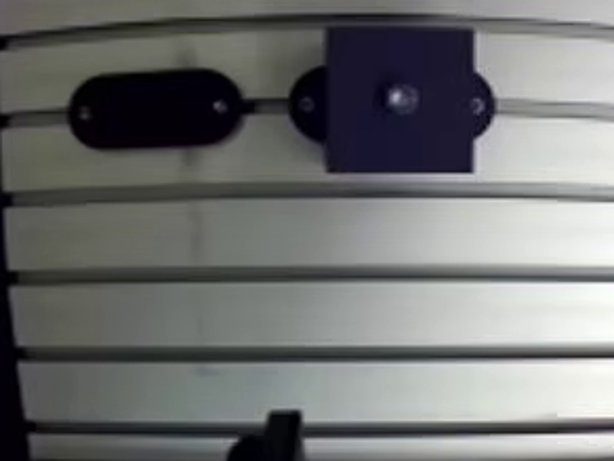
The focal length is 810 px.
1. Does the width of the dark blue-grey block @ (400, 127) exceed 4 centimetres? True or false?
true
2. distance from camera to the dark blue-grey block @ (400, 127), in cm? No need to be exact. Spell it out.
forty centimetres
